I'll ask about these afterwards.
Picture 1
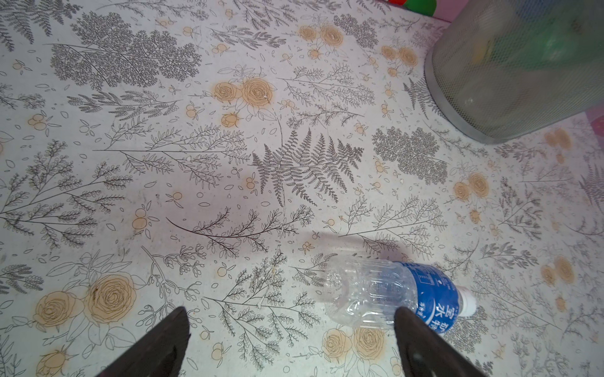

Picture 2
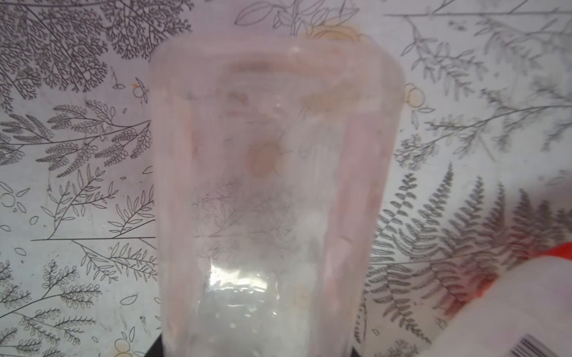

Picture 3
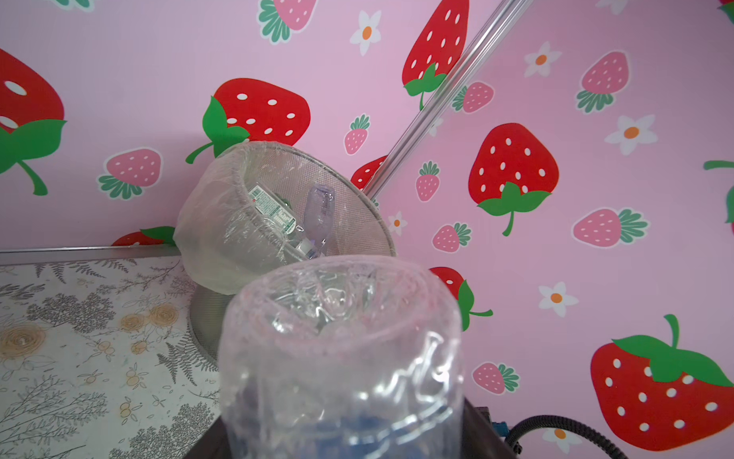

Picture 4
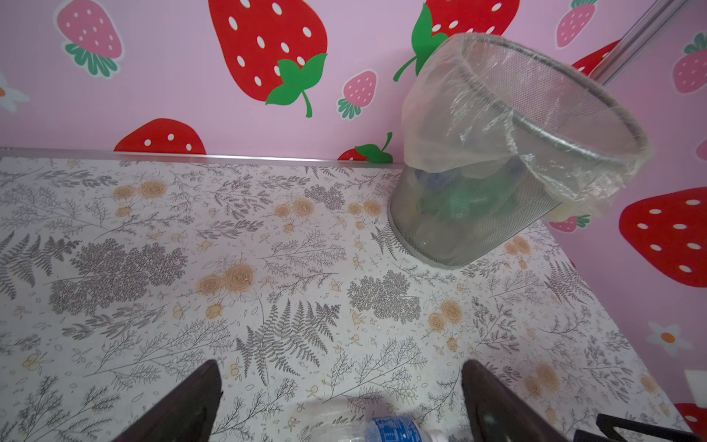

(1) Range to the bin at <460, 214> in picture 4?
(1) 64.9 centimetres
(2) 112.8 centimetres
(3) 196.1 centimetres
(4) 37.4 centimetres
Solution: (4) 37.4 centimetres
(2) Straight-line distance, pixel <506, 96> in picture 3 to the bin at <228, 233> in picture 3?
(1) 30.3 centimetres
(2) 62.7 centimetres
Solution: (2) 62.7 centimetres
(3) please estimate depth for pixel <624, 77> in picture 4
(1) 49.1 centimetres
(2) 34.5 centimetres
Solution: (1) 49.1 centimetres
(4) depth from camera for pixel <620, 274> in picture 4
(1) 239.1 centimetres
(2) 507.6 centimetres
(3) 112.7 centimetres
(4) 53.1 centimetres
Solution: (4) 53.1 centimetres
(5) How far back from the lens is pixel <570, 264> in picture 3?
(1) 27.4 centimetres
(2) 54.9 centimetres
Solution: (2) 54.9 centimetres
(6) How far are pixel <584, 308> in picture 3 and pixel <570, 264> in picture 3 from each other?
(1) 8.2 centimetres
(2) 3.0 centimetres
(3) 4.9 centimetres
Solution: (1) 8.2 centimetres
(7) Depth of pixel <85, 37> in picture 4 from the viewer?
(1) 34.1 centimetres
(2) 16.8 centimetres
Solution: (1) 34.1 centimetres
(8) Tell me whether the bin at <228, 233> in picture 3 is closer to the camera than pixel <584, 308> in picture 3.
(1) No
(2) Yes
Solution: (2) Yes
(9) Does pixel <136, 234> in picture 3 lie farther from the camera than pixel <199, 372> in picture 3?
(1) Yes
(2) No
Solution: (1) Yes
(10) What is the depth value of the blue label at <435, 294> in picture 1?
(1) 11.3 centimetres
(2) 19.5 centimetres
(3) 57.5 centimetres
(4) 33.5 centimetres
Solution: (2) 19.5 centimetres
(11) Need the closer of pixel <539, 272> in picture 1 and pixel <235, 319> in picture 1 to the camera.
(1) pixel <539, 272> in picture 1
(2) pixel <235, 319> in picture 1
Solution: (2) pixel <235, 319> in picture 1
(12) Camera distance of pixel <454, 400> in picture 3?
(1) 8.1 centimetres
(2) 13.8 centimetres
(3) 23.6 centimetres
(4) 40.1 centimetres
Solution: (1) 8.1 centimetres
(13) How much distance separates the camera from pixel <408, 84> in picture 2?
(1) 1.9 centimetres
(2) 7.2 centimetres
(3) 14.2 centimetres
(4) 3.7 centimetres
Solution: (3) 14.2 centimetres
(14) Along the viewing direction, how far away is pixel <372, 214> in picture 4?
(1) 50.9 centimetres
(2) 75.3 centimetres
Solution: (1) 50.9 centimetres
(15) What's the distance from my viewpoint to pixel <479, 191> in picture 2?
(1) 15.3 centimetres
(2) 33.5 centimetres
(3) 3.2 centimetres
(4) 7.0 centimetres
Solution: (1) 15.3 centimetres
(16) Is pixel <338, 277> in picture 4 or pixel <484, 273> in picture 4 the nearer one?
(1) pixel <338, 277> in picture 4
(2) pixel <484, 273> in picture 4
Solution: (1) pixel <338, 277> in picture 4
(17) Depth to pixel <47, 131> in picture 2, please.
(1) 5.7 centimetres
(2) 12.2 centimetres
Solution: (2) 12.2 centimetres
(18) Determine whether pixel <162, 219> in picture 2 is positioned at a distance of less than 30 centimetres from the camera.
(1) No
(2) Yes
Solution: (2) Yes
